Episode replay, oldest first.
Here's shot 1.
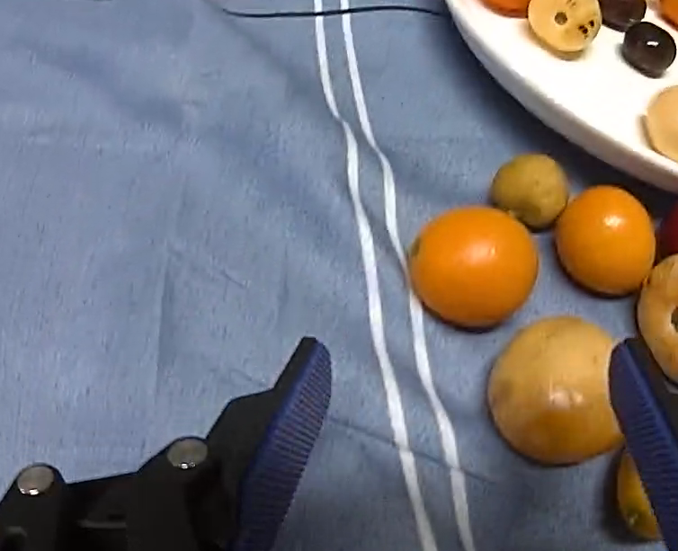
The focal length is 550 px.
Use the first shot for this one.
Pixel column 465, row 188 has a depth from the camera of 20.5 centimetres.
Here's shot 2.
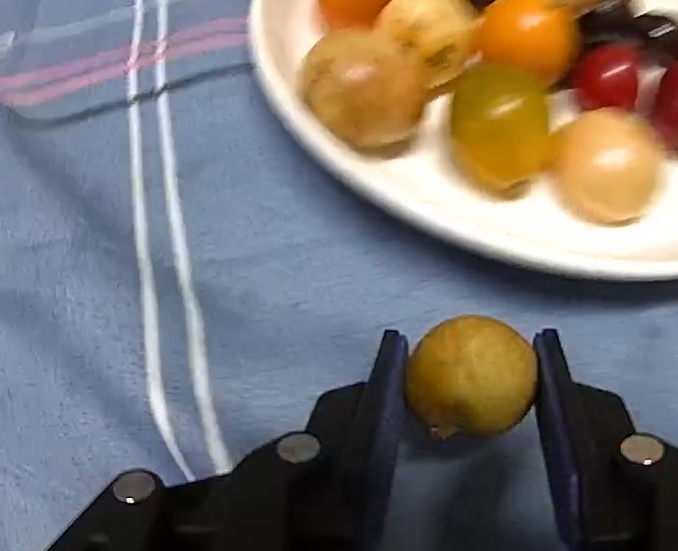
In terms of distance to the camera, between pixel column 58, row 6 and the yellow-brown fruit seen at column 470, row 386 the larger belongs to pixel column 58, row 6.
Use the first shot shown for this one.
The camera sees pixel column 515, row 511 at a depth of 14.3 centimetres.
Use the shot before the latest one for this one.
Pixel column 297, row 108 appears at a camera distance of 20.3 centimetres.
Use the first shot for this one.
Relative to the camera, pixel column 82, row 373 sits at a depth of 15.2 centimetres.
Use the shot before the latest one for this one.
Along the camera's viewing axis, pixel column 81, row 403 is 14.8 centimetres out.
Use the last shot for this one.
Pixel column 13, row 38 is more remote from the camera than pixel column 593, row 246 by 6.3 centimetres.
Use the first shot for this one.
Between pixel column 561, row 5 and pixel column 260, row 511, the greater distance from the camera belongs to pixel column 561, row 5.
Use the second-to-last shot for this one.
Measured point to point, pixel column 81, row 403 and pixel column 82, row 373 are 0.9 centimetres apart.
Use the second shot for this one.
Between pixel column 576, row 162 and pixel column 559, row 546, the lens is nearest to pixel column 559, row 546.
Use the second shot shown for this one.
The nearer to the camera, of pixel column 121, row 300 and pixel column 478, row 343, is pixel column 478, row 343.
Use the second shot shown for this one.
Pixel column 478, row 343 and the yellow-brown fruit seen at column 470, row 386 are 0.9 centimetres apart.
